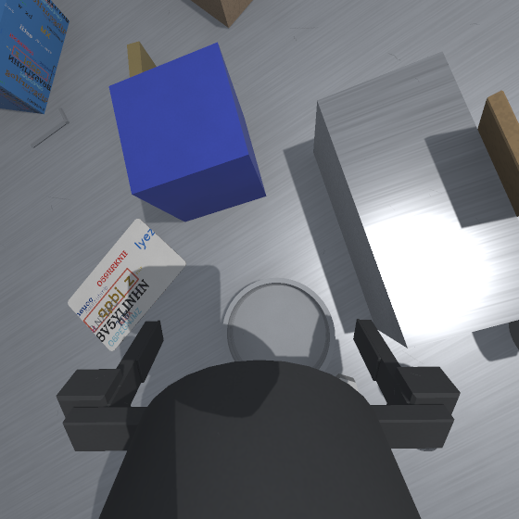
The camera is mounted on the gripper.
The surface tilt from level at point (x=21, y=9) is 90 degrees.
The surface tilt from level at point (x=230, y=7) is 90 degrees.
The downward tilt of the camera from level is 79 degrees.
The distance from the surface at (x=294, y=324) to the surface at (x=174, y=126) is 0.133 m.
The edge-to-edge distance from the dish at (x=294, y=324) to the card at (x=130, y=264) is 0.045 m.
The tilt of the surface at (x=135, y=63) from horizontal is 1 degree.
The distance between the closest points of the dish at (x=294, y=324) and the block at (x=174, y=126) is 0.056 m.
